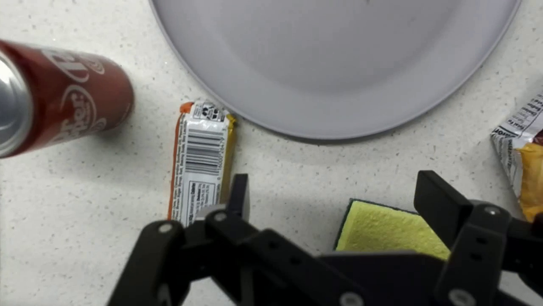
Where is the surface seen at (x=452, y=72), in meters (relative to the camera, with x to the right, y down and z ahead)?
(0.131, -0.057, 0.229)

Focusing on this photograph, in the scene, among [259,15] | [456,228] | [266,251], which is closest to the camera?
[266,251]

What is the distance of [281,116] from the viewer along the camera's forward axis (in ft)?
0.767

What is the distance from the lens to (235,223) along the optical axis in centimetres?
10.9

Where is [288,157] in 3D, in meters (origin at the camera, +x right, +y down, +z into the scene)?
(0.011, 0.006, 0.251)

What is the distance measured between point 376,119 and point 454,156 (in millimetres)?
77

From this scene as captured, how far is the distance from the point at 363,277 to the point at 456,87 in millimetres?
193

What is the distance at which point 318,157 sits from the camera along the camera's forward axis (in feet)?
0.825

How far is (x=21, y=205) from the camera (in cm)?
25.7

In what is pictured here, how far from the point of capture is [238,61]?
0.231m

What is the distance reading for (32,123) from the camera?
14.2 cm

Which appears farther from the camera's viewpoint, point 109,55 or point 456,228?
point 109,55

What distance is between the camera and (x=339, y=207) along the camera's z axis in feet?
0.853

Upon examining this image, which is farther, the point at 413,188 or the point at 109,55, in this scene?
the point at 413,188

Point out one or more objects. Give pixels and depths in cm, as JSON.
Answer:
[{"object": "wrapped snack bar", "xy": [201, 153], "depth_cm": 22.4}, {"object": "dark red Dr Pepper can", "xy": [85, 93], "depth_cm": 17.5}, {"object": "yellow-green sponge", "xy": [386, 232], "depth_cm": 25.5}, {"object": "grey plate", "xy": [330, 63], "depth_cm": 23.3}]

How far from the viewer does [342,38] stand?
0.229m

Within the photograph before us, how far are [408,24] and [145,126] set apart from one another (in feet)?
0.703

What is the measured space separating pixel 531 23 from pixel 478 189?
5.18 inches
